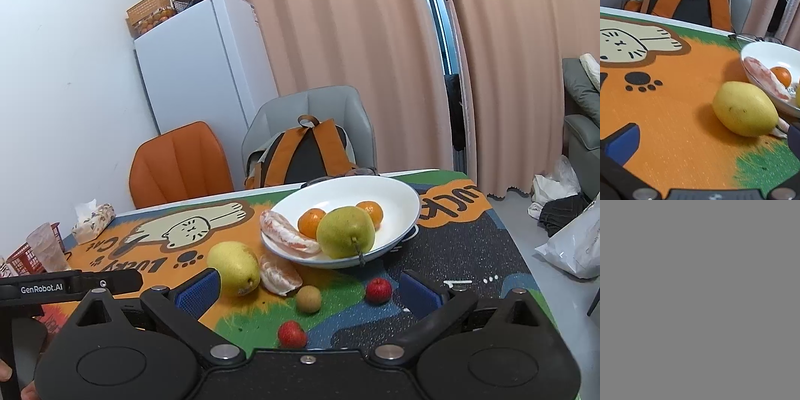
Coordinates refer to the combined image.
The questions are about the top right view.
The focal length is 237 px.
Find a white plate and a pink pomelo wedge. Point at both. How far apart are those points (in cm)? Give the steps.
White plate: at (781, 51), depth ~ 45.6 cm
Pink pomelo wedge: at (764, 74), depth ~ 32.2 cm
Gap in the image plane ~ 7.4 cm
Depth gap = 45.6 - 32.2 = 13.4 cm
Distance = sqrt(gap in the image plane**2 + depth gap**2) = sqrt(7.4**2 + 13.4**2) = 15.3 cm
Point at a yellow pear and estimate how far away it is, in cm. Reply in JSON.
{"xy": [744, 108], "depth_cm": 25.3}
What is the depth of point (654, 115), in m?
0.27
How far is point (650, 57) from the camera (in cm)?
37.3
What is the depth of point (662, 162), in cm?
22.2
